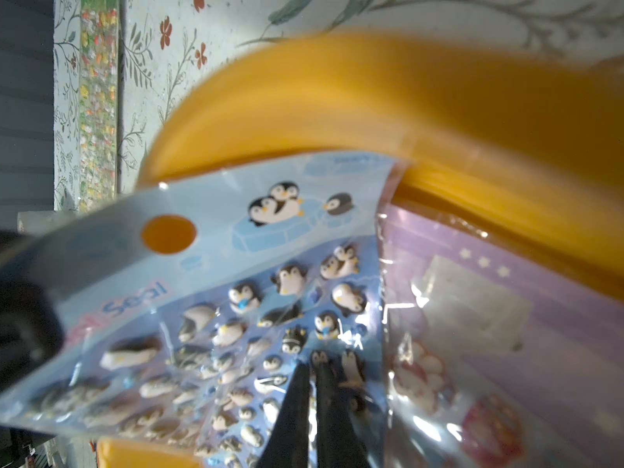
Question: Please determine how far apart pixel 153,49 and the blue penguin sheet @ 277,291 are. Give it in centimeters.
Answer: Approximately 19.0 centimeters.

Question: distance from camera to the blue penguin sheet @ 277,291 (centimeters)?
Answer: 8.8 centimeters from the camera.

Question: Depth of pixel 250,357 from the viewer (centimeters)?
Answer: It's about 9.8 centimeters away.

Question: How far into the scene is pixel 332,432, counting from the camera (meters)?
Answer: It's roughly 0.067 meters from the lens.

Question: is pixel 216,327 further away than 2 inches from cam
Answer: yes

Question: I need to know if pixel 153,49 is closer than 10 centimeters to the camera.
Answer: no

